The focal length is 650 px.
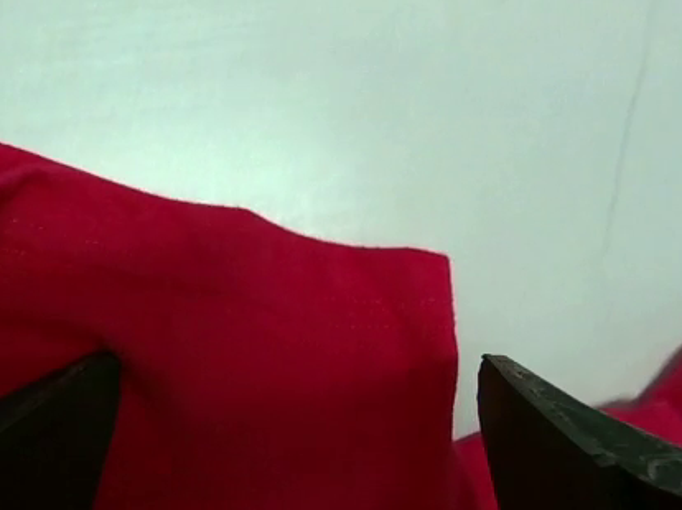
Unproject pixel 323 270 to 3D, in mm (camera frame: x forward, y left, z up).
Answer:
(156, 4, -4)

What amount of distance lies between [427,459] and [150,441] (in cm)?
6.6

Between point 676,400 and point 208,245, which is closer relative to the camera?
point 208,245

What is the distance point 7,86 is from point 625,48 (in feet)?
0.572

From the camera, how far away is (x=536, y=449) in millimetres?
108

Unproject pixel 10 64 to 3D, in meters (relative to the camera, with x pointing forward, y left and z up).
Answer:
(0.147, 0.076, 0.044)

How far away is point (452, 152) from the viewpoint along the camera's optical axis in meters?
0.182

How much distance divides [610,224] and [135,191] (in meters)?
0.137

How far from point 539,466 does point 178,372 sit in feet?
0.254

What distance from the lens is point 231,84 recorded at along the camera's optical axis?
0.536 ft

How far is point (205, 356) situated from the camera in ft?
0.465

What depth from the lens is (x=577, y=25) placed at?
19.8cm

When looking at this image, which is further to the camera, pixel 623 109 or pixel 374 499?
pixel 623 109

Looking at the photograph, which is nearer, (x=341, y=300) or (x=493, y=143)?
(x=341, y=300)

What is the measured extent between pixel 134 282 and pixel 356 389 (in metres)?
0.056

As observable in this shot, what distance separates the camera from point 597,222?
0.642 feet

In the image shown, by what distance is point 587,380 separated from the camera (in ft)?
0.624

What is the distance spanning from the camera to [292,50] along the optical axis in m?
0.169

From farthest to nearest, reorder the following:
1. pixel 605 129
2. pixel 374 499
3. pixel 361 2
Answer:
pixel 605 129
pixel 361 2
pixel 374 499

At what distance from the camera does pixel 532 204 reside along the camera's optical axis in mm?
189

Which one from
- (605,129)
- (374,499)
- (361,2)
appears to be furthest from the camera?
(605,129)

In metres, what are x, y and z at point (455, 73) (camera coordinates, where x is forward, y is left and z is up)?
(0.184, -0.032, 0.050)
